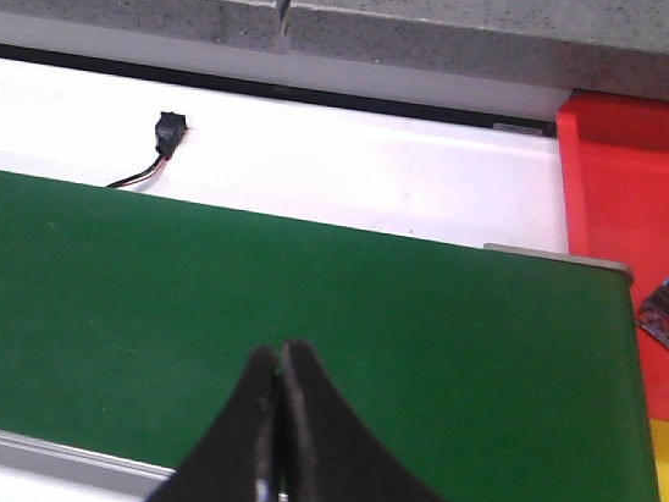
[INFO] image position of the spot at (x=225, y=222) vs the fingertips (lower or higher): higher
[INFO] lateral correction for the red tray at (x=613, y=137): right
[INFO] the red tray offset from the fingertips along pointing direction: 36.6 cm
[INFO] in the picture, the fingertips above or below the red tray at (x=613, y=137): below
